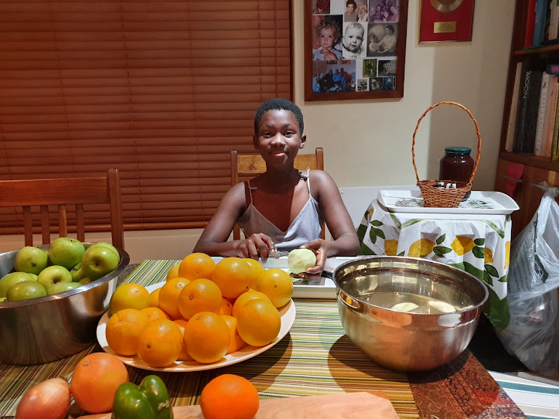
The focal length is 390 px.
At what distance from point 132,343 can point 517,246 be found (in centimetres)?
181

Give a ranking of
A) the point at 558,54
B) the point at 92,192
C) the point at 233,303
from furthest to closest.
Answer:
the point at 558,54 > the point at 92,192 > the point at 233,303

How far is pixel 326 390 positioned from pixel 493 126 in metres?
2.09

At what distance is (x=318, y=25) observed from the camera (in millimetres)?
1994

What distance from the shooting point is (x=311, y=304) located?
84 cm

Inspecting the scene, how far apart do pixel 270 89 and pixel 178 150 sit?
62 centimetres

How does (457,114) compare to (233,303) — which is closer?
(233,303)

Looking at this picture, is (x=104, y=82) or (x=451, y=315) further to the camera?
(x=104, y=82)

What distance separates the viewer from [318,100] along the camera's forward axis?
2097 millimetres

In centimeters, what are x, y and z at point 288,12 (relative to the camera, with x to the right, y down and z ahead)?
(4, -104, 203)

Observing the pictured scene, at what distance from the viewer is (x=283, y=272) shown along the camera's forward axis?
750mm

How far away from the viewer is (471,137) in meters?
2.17

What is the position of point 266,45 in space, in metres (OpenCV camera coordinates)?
(-0.07, -0.88, 2.08)

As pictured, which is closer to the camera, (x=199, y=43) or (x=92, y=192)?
(x=92, y=192)

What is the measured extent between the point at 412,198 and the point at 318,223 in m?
0.55

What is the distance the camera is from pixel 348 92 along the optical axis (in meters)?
2.09

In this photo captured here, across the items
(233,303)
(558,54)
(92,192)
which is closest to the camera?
(233,303)

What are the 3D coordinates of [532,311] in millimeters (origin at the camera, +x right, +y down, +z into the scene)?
(1102, 443, 1680)

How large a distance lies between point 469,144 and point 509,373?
1.20 meters

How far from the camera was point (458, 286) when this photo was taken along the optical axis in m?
0.69

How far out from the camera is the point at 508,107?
2.09 meters

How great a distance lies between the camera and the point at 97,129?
215 cm

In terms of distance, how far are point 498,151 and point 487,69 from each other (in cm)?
45
